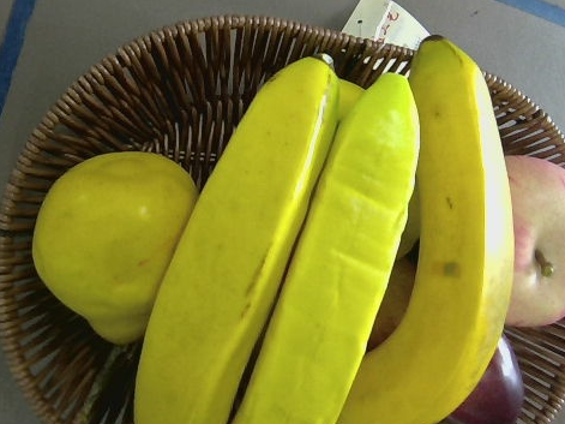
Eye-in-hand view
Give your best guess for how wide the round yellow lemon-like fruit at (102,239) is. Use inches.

2 inches

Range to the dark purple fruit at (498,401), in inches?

10 inches

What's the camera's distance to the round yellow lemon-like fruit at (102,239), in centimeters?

21 centimeters

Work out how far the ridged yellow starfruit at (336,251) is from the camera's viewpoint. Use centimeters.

20 centimeters

